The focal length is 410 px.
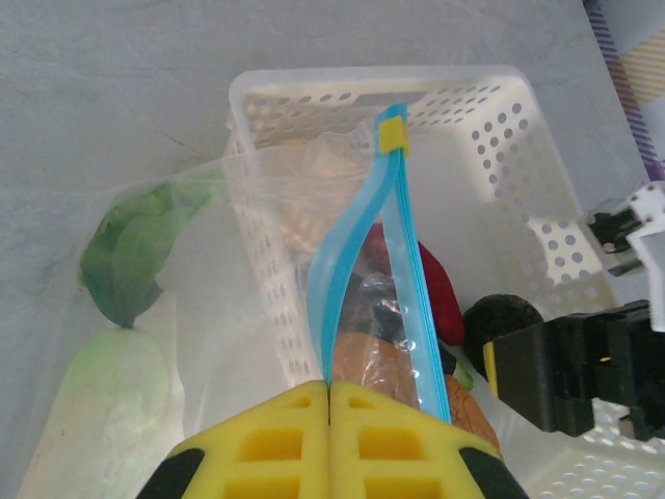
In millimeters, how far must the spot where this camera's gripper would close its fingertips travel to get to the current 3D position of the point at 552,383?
180

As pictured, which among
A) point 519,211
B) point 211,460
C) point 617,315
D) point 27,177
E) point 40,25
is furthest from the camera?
point 519,211

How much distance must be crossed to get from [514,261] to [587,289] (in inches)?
2.67

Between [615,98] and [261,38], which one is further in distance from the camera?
[615,98]

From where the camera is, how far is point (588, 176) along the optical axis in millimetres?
478

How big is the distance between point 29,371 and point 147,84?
0.20 metres

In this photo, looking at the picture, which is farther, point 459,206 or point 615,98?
point 615,98

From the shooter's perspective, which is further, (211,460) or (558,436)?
(558,436)

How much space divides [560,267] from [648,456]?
152mm

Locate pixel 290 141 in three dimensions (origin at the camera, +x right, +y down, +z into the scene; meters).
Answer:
(-0.026, -0.078, 0.291)

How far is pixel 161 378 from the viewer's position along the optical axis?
0.24m

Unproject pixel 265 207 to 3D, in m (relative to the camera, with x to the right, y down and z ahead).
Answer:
(-0.035, -0.025, 0.234)

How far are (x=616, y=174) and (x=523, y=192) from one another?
24.4 centimetres

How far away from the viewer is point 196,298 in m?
0.26

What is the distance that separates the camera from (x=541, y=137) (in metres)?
0.34

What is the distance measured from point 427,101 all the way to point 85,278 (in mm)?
269

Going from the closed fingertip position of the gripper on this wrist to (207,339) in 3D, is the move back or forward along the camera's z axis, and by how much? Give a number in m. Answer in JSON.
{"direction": "forward", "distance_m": 0.165}

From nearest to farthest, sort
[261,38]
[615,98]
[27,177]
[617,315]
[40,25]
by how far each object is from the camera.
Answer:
[617,315] < [27,177] < [40,25] < [261,38] < [615,98]

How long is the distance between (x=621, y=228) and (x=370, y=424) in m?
0.22

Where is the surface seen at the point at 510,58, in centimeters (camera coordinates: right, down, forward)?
(21.4, -22.4, 47.1)

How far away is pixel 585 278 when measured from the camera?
322 mm

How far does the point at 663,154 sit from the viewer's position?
0.59 metres

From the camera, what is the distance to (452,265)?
35.6cm

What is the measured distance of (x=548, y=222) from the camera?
34.5cm

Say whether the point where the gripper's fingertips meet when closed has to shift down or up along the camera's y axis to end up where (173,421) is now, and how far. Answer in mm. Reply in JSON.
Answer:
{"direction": "down", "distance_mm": 66}

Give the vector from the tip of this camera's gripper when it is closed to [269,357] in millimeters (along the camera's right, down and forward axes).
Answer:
(-39, 35, 177)

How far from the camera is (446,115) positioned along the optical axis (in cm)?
35.9
